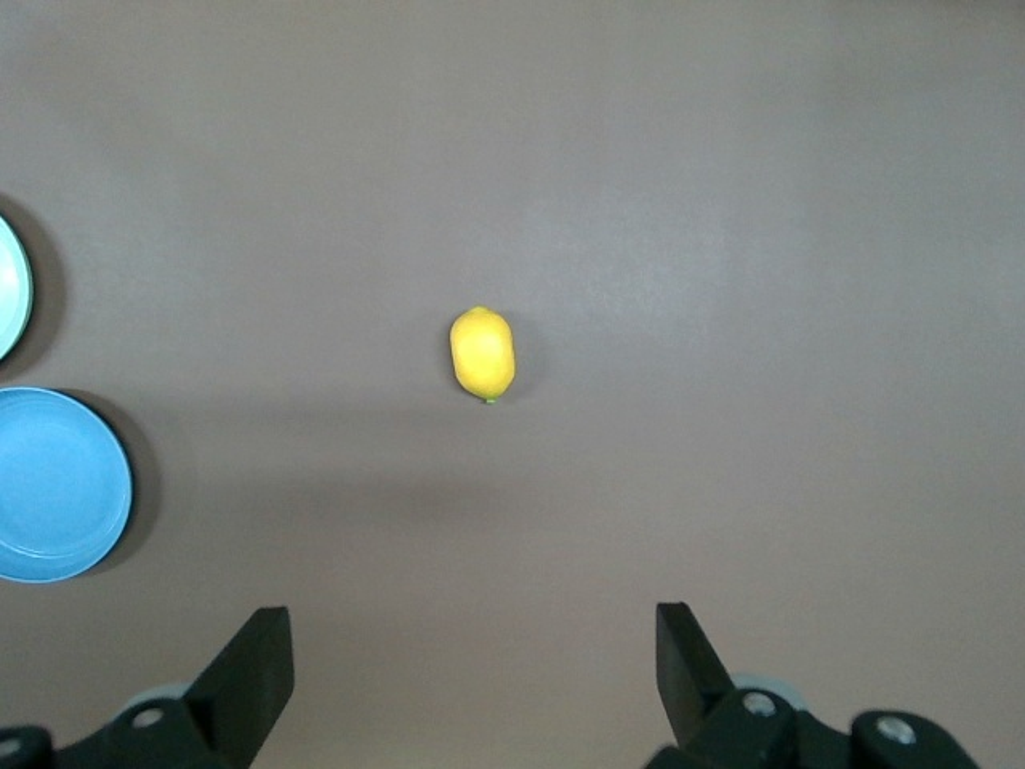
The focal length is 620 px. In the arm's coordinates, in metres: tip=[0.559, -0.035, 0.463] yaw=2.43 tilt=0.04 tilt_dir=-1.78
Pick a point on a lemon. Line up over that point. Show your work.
Lemon: at (482, 354)
Going straight down, the gripper lands at: (510, 409)
Error right in the image ≈ -0.023 m
Error up in the image ≈ 0.056 m
Image right, in the arm's axes = (cos(yaw), sin(yaw)) = (cos(2.43), sin(2.43)) = (-0.757, 0.653)
Image up, in the arm's axes = (-sin(yaw), cos(yaw)) = (-0.653, -0.757)
Move = error right · image right + error up · image up = -0.023 · (-0.757, 0.653) + 0.056 · (-0.653, -0.757) = (-0.019, -0.057) m
New position = tip + move = (0.559, -0.035) + (-0.019, -0.057) = (0.540, -0.092) m
Length of the move = √((-0.019)² + (-0.057)²) = 0.060 m
Already lined up (within 0.02 m)? 0.060 ≥ 0.02, so no
